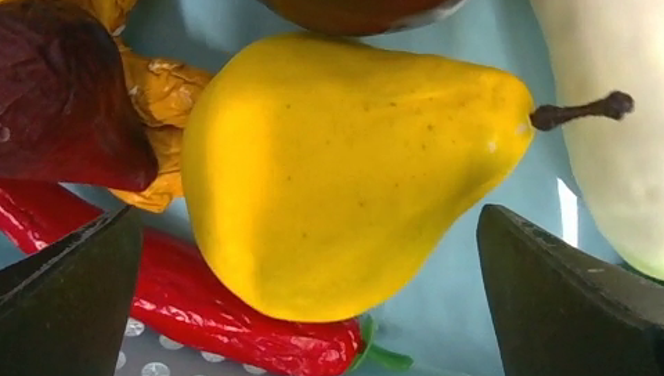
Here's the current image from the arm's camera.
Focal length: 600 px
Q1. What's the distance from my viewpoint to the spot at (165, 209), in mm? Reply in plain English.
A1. Measured from the camera, the spot at (165, 209) is 205 millimetres away.

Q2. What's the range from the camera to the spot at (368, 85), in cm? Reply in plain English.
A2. The spot at (368, 85) lies at roughly 13.0 centimetres from the camera.

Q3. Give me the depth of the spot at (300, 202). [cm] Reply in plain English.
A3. Looking through the camera, the spot at (300, 202) is about 13.2 centimetres away.

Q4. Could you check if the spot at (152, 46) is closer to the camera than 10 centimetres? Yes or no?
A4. No

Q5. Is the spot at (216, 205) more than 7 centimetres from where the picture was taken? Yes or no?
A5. Yes

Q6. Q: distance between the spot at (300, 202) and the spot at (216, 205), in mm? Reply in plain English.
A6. The distance of the spot at (300, 202) from the spot at (216, 205) is about 21 millimetres.

